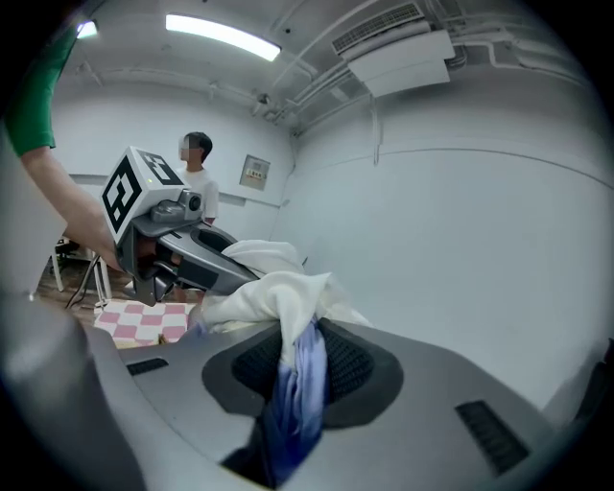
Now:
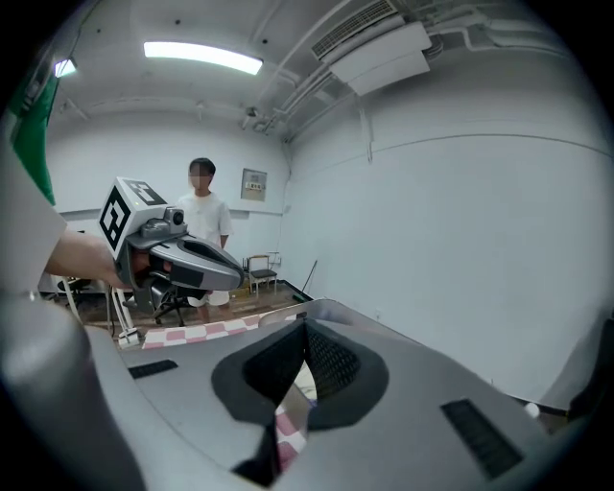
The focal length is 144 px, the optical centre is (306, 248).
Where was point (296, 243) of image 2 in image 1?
[289, 238]
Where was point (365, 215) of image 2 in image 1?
[362, 218]
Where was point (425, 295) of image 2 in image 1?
[414, 311]
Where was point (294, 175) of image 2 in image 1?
[297, 169]
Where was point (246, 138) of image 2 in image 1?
[254, 125]
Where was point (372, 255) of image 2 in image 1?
[364, 261]
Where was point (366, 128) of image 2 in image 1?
[376, 131]
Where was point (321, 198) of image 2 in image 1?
[321, 196]
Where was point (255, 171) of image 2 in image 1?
[259, 159]
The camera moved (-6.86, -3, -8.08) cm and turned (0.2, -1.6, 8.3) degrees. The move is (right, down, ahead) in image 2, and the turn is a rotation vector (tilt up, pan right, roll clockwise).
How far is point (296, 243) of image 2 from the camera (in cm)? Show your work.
Same point in image 1: (289, 238)
Lens distortion: small
With the camera's turn undone = (289, 238) rotated by (-0.2, 1.6, -8.3) degrees = (292, 241)
Parallax in x = 292 - 296 = -4 px, too small to triangulate
Depth by eye ≈ 255.7 cm
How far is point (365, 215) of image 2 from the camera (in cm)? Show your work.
Same point in image 1: (362, 218)
Lens distortion: small
With the camera's turn undone = (362, 218) rotated by (-0.2, 1.6, -8.3) degrees = (362, 210)
Parallax in y = 210 - 215 = -5 px, too small to triangulate
Depth by eye ≈ 150.6 cm
